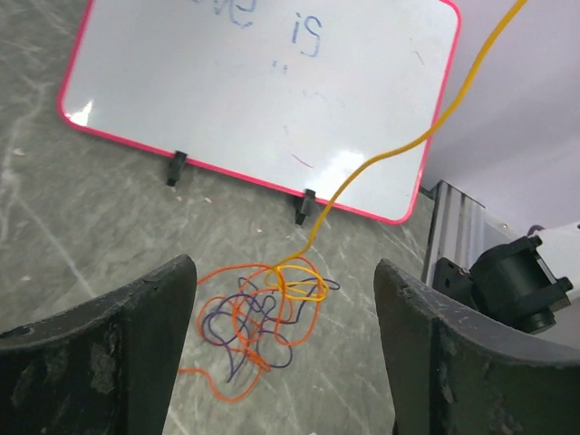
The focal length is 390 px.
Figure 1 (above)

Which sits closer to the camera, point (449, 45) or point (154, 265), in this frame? point (154, 265)
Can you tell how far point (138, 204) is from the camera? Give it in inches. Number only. 16.0
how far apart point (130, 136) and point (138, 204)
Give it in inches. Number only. 3.0
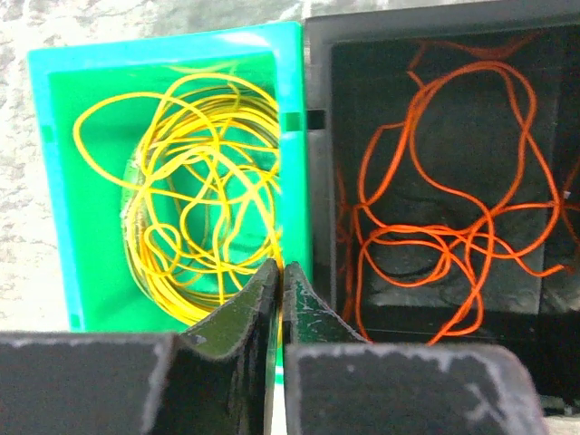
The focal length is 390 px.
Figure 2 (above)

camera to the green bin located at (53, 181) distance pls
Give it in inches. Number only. 7.0
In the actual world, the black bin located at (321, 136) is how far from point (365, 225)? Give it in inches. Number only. 3.3
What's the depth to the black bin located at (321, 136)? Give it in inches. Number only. 5.6
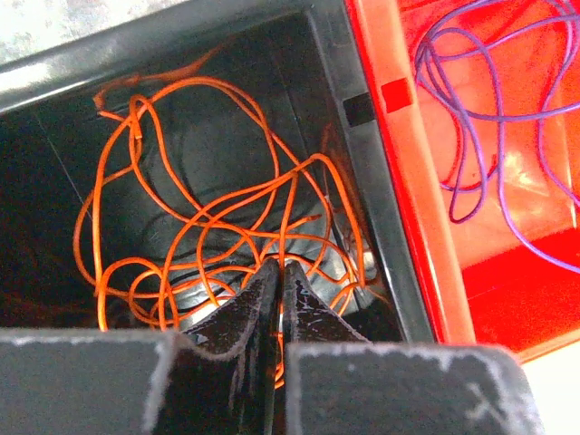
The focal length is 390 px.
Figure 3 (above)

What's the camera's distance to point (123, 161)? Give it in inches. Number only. 6.4
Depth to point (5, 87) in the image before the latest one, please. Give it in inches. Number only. 10.8
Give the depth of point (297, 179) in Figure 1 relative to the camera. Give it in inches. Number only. 18.1
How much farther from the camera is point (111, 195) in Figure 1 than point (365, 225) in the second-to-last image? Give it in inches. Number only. 7.3
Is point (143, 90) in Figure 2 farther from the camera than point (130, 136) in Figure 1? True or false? false
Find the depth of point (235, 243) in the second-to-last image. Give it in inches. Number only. 9.6
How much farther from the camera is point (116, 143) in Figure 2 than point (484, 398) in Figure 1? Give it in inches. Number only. 5.6
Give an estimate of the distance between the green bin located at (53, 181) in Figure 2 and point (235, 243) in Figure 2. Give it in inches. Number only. 4.1
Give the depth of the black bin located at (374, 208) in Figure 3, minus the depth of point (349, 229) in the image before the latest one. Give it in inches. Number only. -3.2
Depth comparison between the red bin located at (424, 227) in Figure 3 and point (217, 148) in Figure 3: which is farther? point (217, 148) in Figure 3
